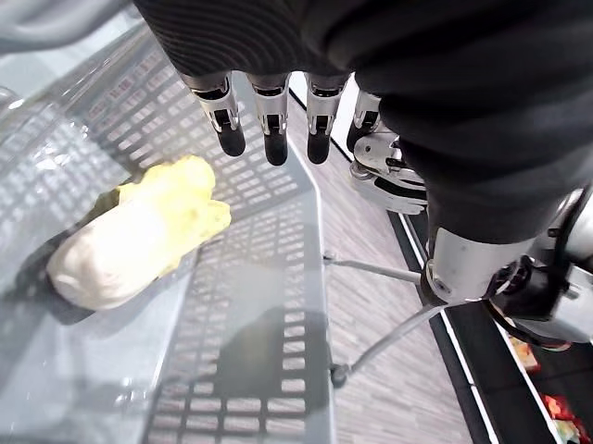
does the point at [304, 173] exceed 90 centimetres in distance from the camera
no

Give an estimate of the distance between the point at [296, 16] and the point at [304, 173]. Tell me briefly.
Straight line: 28.8 centimetres.

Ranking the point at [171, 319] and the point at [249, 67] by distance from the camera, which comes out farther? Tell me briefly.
The more distant is the point at [171, 319].

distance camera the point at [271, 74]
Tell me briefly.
Looks like 12.8 centimetres.

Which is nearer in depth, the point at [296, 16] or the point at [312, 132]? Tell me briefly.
That's the point at [296, 16].

